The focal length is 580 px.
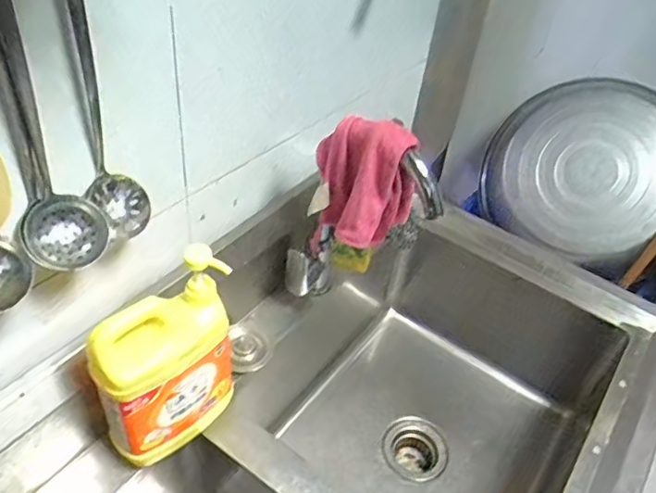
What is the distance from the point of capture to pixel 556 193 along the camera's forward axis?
5.743 feet

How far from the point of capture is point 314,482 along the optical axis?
0.689m

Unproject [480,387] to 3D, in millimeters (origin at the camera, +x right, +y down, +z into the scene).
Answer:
(306, 283, 1156)

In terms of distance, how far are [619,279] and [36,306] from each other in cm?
205.7

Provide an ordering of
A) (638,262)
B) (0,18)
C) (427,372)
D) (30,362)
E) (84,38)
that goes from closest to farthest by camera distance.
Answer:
(0,18), (84,38), (30,362), (427,372), (638,262)

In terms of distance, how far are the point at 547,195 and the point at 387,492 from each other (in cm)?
114.2

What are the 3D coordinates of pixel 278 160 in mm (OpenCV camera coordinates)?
(-73, -127, 855)

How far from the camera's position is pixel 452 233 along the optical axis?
1.045m

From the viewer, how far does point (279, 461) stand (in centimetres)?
69.9

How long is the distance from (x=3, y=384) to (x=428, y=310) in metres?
0.800

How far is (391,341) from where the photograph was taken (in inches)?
47.63

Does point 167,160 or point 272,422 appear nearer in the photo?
point 167,160

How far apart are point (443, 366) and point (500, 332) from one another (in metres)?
0.142

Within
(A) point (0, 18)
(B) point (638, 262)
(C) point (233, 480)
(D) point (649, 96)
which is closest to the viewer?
(A) point (0, 18)

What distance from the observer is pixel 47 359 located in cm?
60.9

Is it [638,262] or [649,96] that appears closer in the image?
[649,96]

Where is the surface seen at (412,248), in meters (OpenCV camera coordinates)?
(0.155, 0.004, 1.062)

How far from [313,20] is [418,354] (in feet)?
2.233

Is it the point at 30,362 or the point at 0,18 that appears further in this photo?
the point at 30,362

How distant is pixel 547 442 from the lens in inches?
40.94

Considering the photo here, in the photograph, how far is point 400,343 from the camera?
1.204 m

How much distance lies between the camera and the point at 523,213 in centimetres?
184.2

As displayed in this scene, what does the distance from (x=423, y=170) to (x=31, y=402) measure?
0.489m
